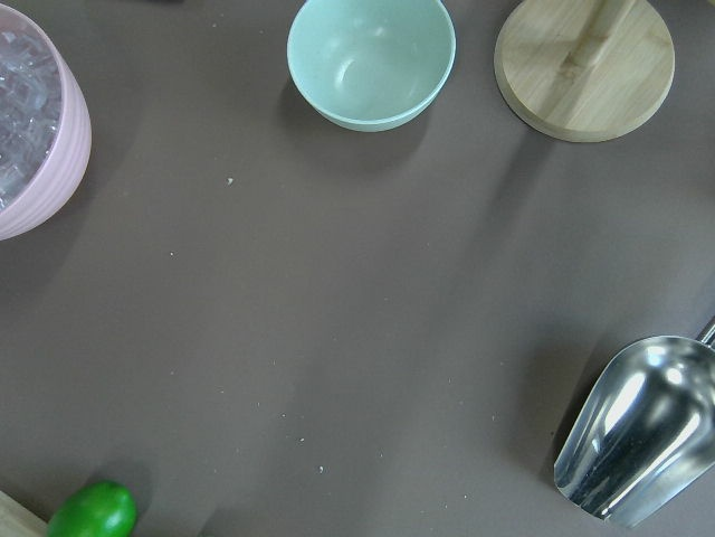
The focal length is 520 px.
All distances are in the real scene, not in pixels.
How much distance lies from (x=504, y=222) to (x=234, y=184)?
23.7 centimetres

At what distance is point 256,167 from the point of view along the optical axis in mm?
461

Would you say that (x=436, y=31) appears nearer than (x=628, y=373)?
No

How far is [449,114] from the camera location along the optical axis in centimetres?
45.4

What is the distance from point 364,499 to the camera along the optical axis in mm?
403

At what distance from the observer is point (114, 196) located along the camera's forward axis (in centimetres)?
46.8

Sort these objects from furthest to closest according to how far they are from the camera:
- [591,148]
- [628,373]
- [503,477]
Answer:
[591,148] > [503,477] > [628,373]

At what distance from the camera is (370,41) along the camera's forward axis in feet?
1.51

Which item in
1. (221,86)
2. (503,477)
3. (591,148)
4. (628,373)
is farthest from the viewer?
(221,86)

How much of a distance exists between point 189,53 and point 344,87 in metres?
0.16

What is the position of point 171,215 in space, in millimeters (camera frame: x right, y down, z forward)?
(-167, -46, 460)

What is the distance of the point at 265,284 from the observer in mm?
441

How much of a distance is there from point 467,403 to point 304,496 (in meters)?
0.15

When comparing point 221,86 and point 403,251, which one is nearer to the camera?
point 403,251

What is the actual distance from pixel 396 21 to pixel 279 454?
1.231 ft

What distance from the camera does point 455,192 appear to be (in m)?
0.44

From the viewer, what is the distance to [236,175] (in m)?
0.46

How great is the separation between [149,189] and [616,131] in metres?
0.41

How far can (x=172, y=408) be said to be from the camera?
0.43 metres

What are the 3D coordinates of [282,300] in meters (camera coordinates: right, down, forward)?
(-0.065, 0.028, 0.437)

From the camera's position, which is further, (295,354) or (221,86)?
(221,86)

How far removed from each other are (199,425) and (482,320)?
24.7 cm

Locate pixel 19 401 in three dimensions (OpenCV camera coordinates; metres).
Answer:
(-0.291, 0.115, 0.442)
